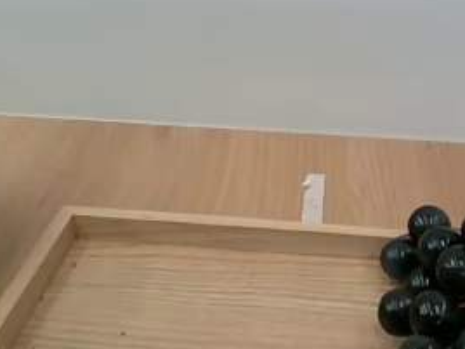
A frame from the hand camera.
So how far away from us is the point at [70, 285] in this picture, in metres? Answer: 0.330
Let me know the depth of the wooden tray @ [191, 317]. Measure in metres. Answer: 0.308
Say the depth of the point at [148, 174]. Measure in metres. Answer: 0.437
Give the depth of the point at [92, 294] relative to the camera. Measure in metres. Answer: 0.324
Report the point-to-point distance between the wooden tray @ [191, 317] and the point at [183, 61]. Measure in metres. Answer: 0.218
